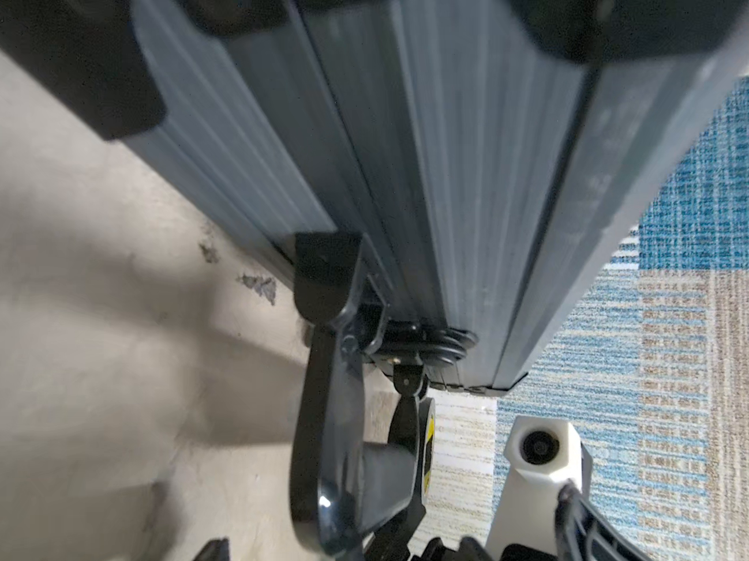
**Question:** distance gripper fingertips→the thick black handle near 330,454? Report lengths in cm. Number only.
**Answer:** 4

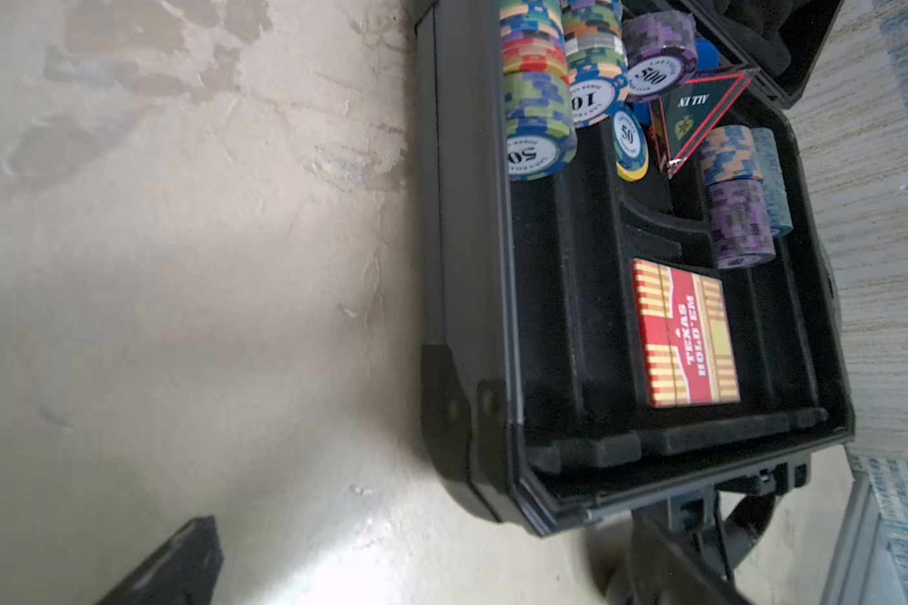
**Question:** distance gripper fingertips→the card box near 688,335? Report lengths in cm. Number only.
**Answer:** 19

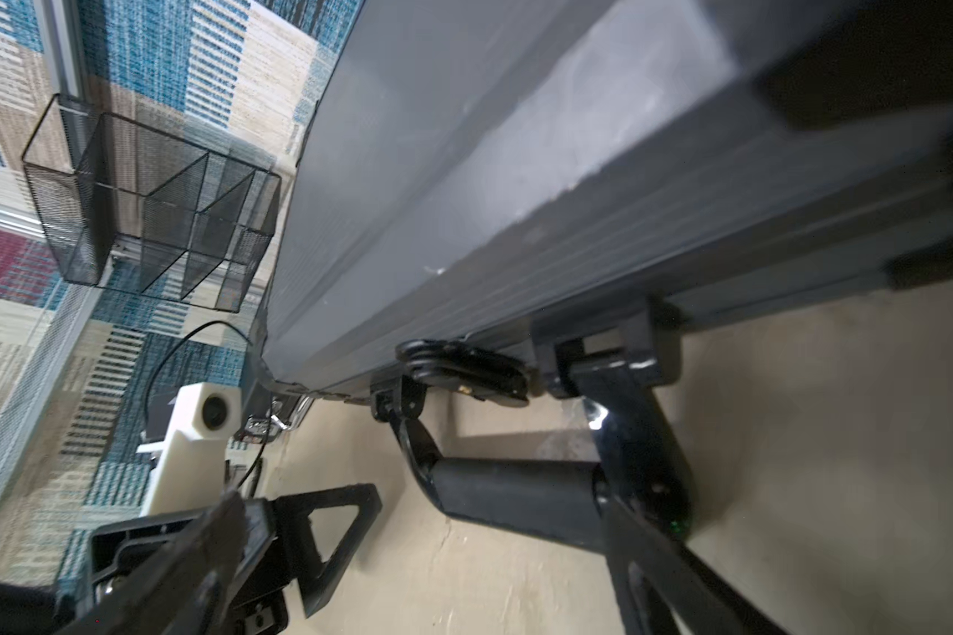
**Question:** distance gripper fingertips→the black latch near 464,374? Report lengths in cm. Number only.
**Answer:** 5

